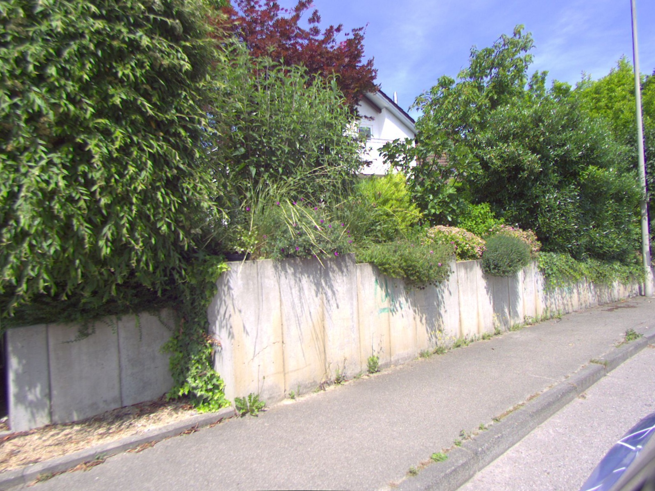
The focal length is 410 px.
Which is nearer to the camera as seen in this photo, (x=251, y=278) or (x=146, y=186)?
(x=146, y=186)

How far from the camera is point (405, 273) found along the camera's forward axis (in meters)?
4.74

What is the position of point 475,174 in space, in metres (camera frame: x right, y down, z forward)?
(2.97, -1.38, 8.36)

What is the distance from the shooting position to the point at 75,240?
253cm

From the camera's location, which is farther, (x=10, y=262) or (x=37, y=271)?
(x=37, y=271)

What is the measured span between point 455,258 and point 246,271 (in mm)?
3706

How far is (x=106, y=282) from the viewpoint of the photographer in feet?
10.7

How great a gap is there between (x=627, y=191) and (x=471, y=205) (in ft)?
14.8

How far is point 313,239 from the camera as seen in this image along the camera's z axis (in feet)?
12.5

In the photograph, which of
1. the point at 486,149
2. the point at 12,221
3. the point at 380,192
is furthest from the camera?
the point at 486,149

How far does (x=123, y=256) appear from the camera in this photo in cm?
289

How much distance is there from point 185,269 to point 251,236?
667mm

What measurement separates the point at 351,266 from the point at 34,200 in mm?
2762

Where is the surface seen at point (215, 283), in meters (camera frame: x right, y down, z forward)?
(-0.93, 0.30, 3.34)

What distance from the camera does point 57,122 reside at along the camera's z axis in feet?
7.70

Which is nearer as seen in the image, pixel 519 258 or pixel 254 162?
pixel 254 162

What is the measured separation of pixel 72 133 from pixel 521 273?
6.57 m

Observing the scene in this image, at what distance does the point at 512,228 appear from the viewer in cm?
717

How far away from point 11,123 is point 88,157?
0.43 meters

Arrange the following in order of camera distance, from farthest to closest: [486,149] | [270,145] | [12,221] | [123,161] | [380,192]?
1. [486,149]
2. [380,192]
3. [270,145]
4. [123,161]
5. [12,221]

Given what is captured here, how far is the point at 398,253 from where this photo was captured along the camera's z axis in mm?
4499

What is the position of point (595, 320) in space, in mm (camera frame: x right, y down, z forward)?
(4509, 1227, 7167)

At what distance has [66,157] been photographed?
7.87 feet
